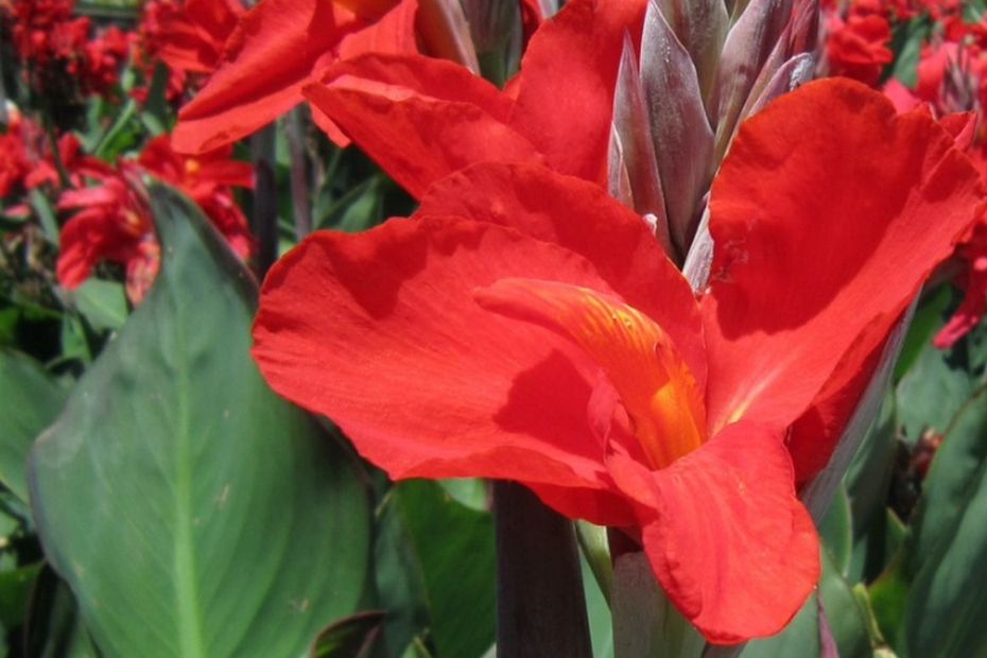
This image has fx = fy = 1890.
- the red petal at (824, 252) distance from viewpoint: 34 cm
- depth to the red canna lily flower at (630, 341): 33 cm
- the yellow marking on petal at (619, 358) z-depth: 33 cm
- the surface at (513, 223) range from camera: 34 cm
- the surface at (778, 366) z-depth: 34 cm
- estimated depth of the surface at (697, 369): 35 cm
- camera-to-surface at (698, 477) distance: 32 cm
